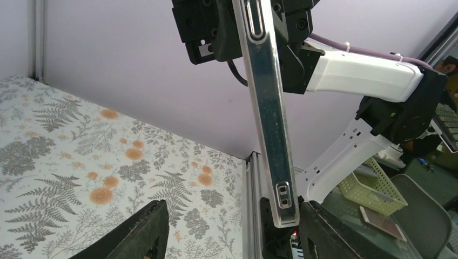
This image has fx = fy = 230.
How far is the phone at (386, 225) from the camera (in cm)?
78.9
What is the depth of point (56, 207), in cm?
41.7
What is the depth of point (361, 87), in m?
0.321
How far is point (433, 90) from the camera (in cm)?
33.7
